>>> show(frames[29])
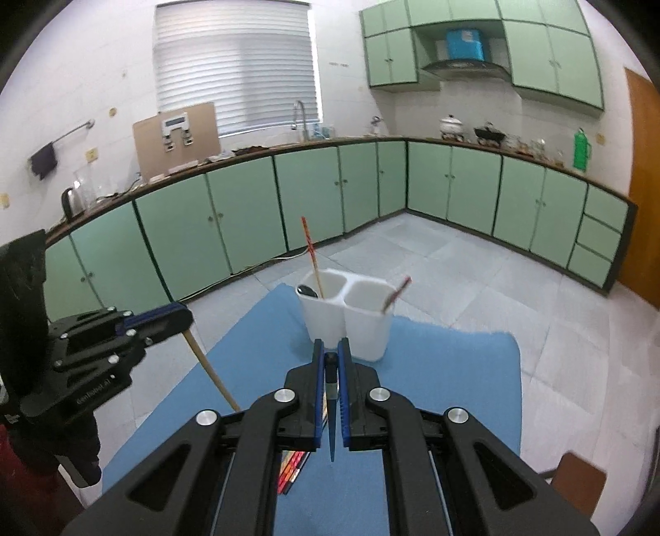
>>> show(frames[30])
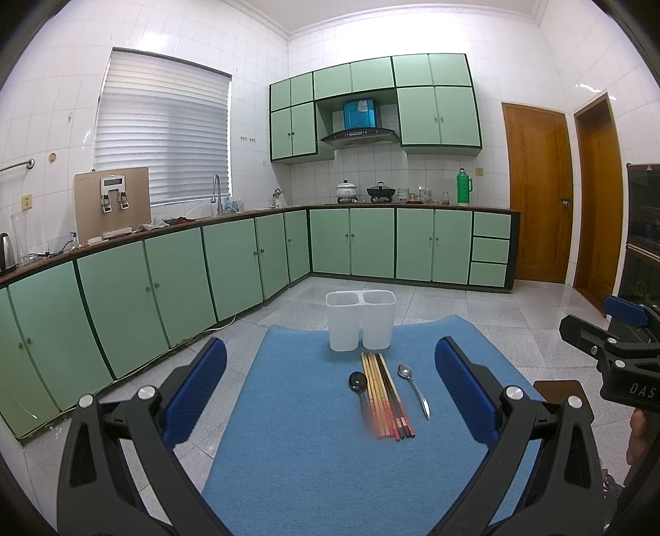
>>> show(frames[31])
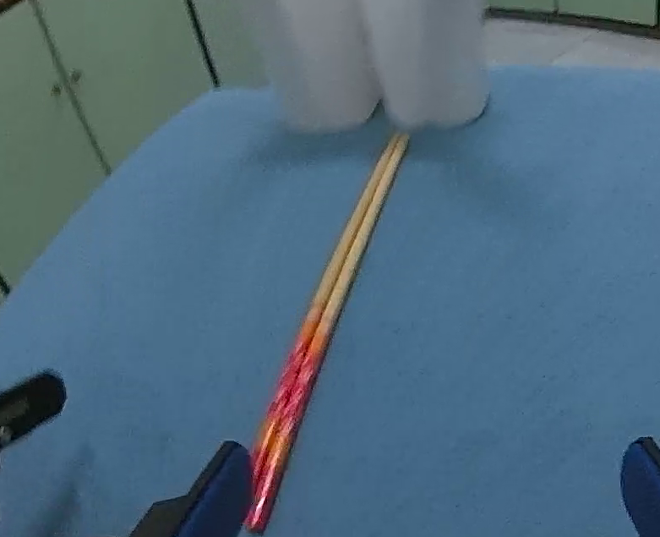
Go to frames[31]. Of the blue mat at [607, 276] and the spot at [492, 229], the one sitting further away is the spot at [492, 229].
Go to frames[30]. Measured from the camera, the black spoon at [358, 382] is 0.44 metres away.
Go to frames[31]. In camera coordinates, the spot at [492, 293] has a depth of 0.20 metres.
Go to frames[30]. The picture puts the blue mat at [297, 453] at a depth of 0.30 metres.
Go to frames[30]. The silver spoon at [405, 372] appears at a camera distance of 0.46 metres.
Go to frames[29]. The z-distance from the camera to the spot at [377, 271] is 1.59 metres.
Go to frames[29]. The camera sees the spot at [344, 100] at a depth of 2.07 metres.
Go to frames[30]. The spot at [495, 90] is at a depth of 1.87 metres.
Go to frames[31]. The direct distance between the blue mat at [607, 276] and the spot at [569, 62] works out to 1.75 metres.
